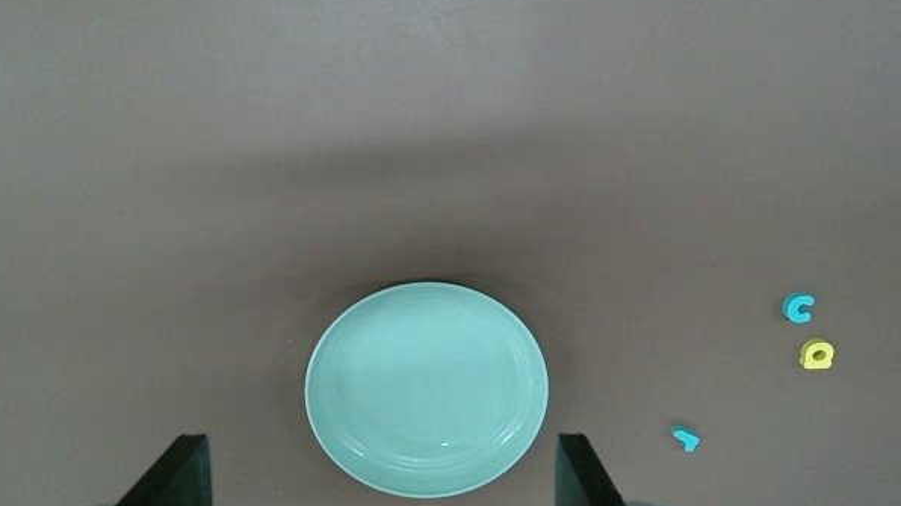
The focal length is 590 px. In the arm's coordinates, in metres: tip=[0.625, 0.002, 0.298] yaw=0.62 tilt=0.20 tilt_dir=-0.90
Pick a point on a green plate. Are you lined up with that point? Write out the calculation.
Green plate: at (428, 378)
Spot straight below the gripper: (403, 193)
Gap right in the picture ≈ 0.017 m
Gap up in the picture ≈ -0.158 m
Picture right, in the arm's axes = (cos(yaw), sin(yaw)) = (cos(0.62), sin(0.62)) = (0.814, 0.581)
Picture up, in the arm's axes = (-sin(yaw), cos(yaw)) = (-0.581, 0.814)
Move = gap right × picture right + gap up × picture up = 0.017 × (0.814, 0.581) + (-0.158) × (-0.581, 0.814) = (0.106, -0.119) m
Target = tip + move = (0.625, 0.002) + (0.106, -0.119) = (0.731, -0.117) m
Distance to move = √(0.106² + (-0.119)²) = 0.159 m
Lined up (within 0.02 m)? 0.159 ≥ 0.02, so no
